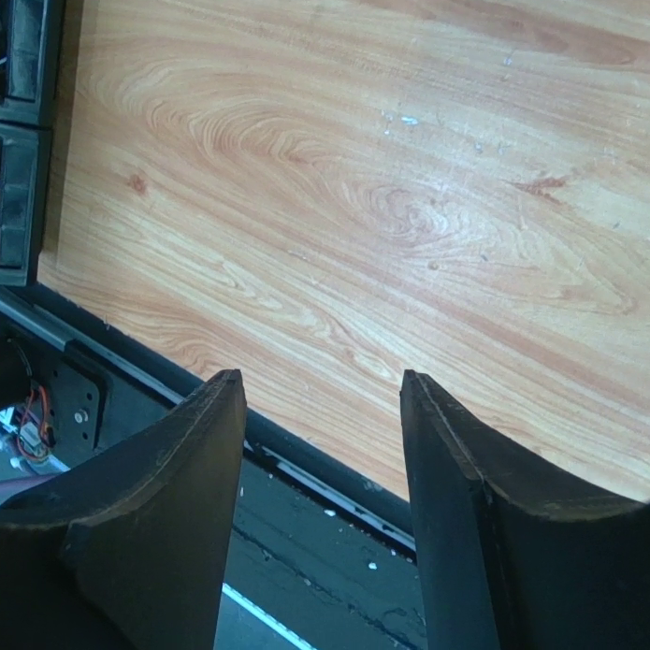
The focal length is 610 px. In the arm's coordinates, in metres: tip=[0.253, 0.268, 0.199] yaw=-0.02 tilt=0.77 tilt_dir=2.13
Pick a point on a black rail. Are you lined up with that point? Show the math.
Black rail: pixel (322, 468)
Going straight down, the gripper lands at: (497, 260)
Gap right in the image ≈ -0.114 m
Gap up in the image ≈ -0.155 m
Image right, in the arm's axes = (cos(yaw), sin(yaw)) = (cos(-0.02), sin(-0.02)) = (1.000, -0.020)
Image up, in the arm's axes = (-sin(yaw), cos(yaw)) = (0.020, 1.000)
Move = gap right × image right + gap up × image up = -0.114 × (1.000, -0.020) + (-0.155) × (0.020, 1.000) = (-0.117, -0.153) m
New position = tip + move = (0.253, 0.268) + (-0.117, -0.153) = (0.136, 0.115) m
Distance to move = √((-0.117)² + (-0.153)²) = 0.193 m
Lined up (within 0.02 m)? 0.193 ≥ 0.02, so no
